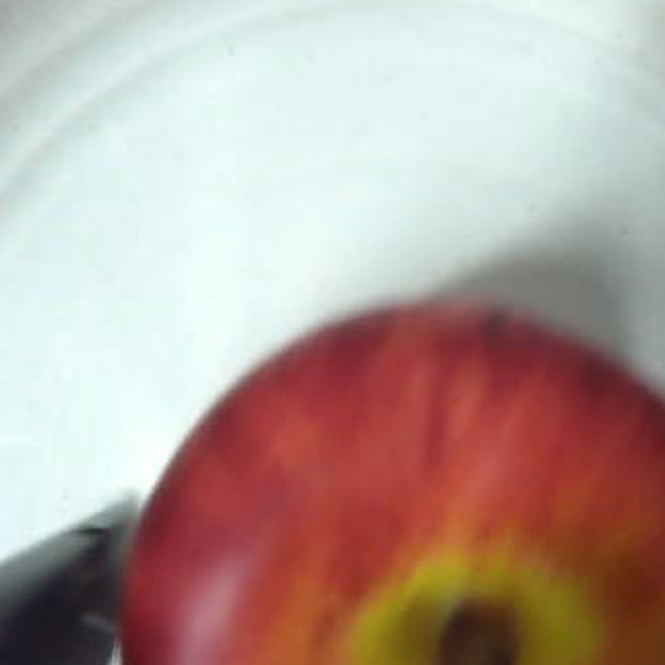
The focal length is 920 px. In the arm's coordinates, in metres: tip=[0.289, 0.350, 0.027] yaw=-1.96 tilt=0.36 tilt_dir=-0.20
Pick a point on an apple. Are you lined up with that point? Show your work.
Apple: at (439, 541)
Spot straight below the gripper: (447, 523)
Error right in the picture ≈ 0.002 m
Error up in the picture ≈ 0.009 m
Picture right, in the arm's axes = (cos(yaw), sin(yaw)) = (cos(-1.96), sin(-1.96)) = (-0.379, -0.925)
Picture up, in the arm's axes = (-sin(yaw), cos(yaw)) = (0.925, -0.379)
Move = error right × picture right + error up × picture up = 0.002 × (-0.379, -0.925) + 0.009 × (0.925, -0.379) = (0.008, -0.005) m
Goal = tip + move = (0.289, 0.350) + (0.008, -0.005) = (0.297, 0.345) m
Distance to move = √(0.008² + (-0.005)²) = 0.009 m
Lined up (within 0.02 m)? 0.009 < 0.02, so yes
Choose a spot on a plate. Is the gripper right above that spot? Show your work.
Plate: at (190, 109)
Spot straight below the gripper: (447, 523)
Error right in the picture ≈ -0.039 m
Error up in the picture ≈ 0.061 m
Picture right, in the arm's axes = (cos(yaw), sin(yaw)) = (cos(-1.96), sin(-1.96)) = (-0.379, -0.925)
Picture up, in the arm's axes = (-sin(yaw), cos(yaw)) = (0.925, -0.379)
Move = error right × picture right + error up × picture up = -0.039 × (-0.379, -0.925) + 0.061 × (0.925, -0.379) = (0.071, 0.013) m
Goal = tip + move = (0.289, 0.350) + (0.071, 0.013) = (0.360, 0.363) m
Distance to move = √(0.071² + 0.013²) = 0.072 m
Lined up (within 0.02 m)? 0.072 ≥ 0.02, so no
